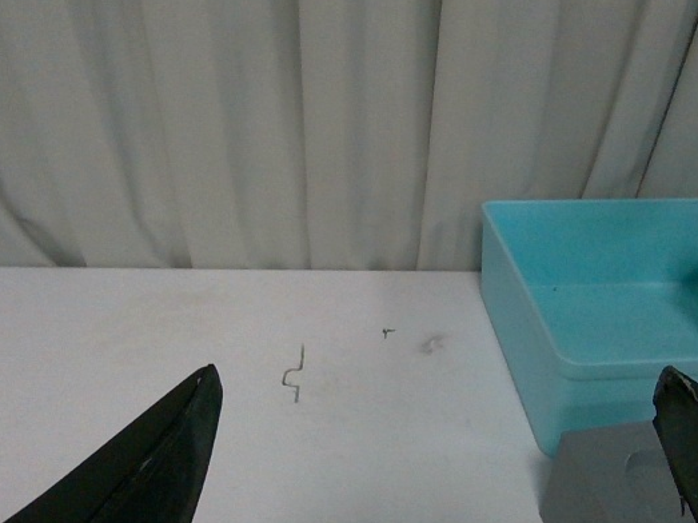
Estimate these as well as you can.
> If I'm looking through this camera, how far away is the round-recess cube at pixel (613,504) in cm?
26.4 cm
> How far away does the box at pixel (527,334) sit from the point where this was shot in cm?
39.7 cm
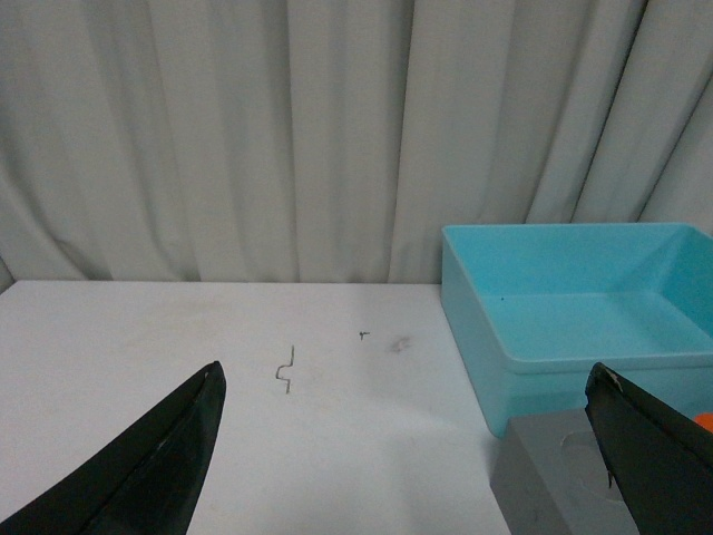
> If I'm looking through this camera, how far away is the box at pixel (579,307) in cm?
56.6 cm
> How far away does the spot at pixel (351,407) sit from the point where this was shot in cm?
42.6 cm
